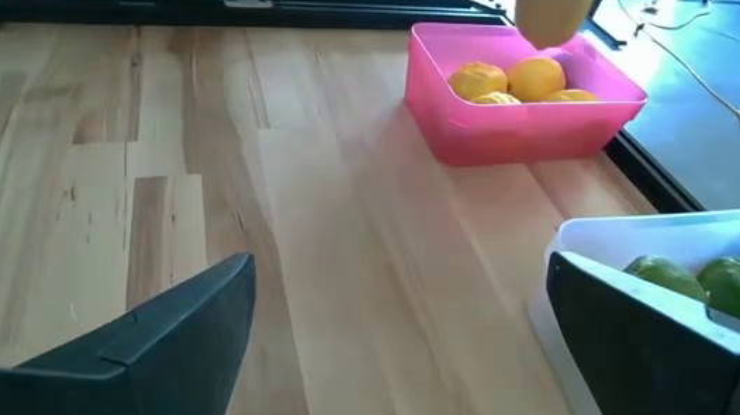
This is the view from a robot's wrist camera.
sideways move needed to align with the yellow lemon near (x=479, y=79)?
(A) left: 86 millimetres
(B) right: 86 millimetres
(B) right: 86 millimetres
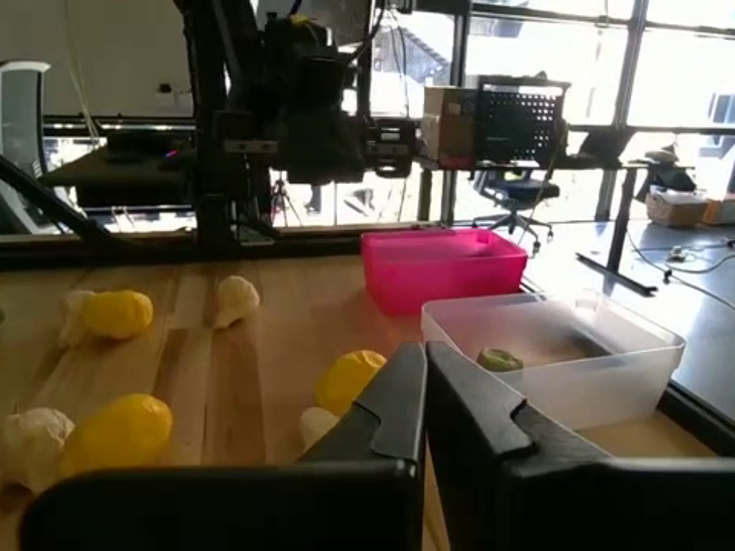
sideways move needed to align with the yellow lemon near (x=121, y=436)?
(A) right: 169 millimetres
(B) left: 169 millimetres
(B) left: 169 millimetres
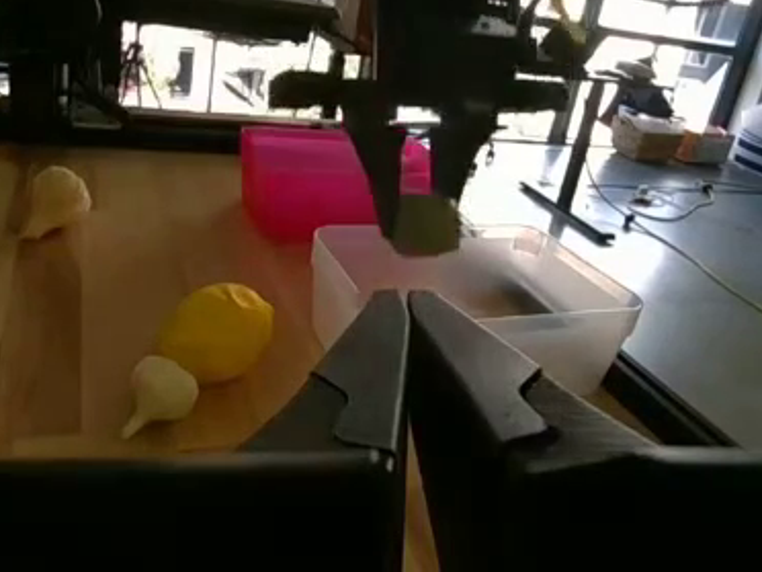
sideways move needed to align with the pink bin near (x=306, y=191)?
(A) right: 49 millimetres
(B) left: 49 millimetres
(B) left: 49 millimetres
